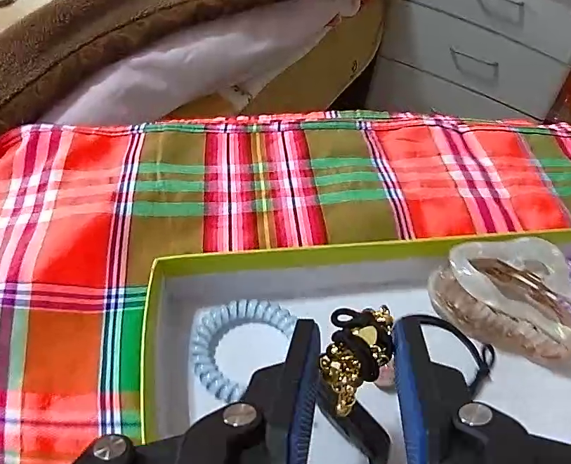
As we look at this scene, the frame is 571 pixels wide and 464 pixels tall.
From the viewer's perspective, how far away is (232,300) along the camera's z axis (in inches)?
8.05

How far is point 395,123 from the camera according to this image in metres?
0.31

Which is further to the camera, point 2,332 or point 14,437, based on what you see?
point 2,332

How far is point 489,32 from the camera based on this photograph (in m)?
0.70

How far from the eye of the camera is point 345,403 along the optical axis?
0.387 feet

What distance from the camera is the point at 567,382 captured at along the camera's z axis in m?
0.19

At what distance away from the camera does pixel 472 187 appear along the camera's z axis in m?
0.27

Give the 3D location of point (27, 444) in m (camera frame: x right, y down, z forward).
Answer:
(-0.120, 0.094, 0.152)

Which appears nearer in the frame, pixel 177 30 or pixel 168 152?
pixel 168 152

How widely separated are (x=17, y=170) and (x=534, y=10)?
0.83 meters

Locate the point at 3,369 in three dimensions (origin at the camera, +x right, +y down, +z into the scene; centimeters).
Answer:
(-14.0, 6.6, 17.0)

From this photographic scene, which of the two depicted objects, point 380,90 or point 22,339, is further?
point 380,90

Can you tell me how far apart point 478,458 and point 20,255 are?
23.3 cm

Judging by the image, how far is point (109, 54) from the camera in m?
0.37

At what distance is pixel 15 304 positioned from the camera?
0.19 meters

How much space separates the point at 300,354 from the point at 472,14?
820 millimetres

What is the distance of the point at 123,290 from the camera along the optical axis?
0.681ft

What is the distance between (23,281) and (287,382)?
17.7 centimetres

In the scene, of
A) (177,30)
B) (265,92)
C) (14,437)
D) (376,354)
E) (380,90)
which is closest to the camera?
(376,354)

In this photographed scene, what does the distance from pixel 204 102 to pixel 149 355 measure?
382mm

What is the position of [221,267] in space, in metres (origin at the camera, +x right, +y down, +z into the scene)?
(-0.029, 0.016, 0.195)

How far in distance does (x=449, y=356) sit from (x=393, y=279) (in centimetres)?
5.0

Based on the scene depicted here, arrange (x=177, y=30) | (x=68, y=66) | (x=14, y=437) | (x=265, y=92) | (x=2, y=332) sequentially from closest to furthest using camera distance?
1. (x=14, y=437)
2. (x=2, y=332)
3. (x=68, y=66)
4. (x=177, y=30)
5. (x=265, y=92)
